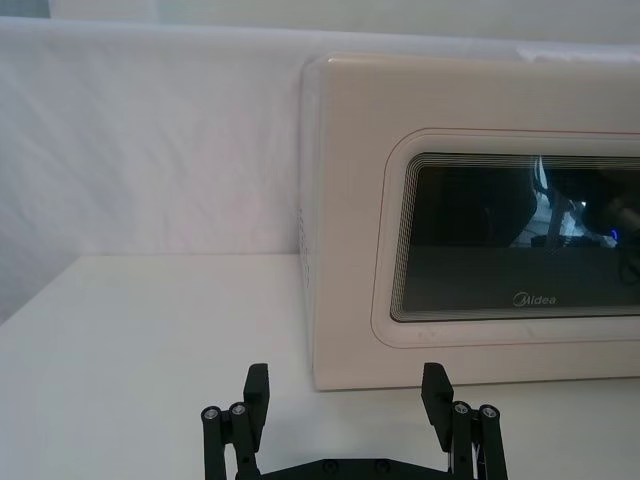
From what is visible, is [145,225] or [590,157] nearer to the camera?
[590,157]

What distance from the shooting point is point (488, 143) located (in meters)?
0.238

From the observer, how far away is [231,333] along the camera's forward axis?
0.394 m

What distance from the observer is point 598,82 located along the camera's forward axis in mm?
230

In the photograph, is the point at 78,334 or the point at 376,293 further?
the point at 78,334

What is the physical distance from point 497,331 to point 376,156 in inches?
6.66

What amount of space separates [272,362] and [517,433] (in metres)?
0.202

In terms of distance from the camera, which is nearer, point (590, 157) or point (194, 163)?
point (590, 157)

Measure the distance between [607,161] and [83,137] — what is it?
0.538 meters

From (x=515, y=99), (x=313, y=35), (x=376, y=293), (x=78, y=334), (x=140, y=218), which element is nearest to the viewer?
(x=515, y=99)

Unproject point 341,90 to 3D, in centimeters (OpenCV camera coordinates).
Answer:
(1.0, -8.1, 21.4)

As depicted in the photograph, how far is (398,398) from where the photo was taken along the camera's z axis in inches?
12.48

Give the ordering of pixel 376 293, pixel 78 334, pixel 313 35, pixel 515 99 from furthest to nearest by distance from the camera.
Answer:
pixel 313 35
pixel 78 334
pixel 376 293
pixel 515 99

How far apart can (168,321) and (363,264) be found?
249 mm

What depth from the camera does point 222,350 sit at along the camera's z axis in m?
0.371

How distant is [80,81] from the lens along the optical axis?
1.509ft

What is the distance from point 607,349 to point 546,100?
21.6 centimetres

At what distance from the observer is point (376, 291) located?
0.272 metres

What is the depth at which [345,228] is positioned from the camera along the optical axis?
0.818ft

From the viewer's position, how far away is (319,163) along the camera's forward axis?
0.233 meters

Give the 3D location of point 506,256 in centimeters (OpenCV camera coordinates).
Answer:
(12.8, 1.1, 27.7)

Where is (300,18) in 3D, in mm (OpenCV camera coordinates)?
(-33, -317, 563)

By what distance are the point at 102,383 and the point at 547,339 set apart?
1.181 feet
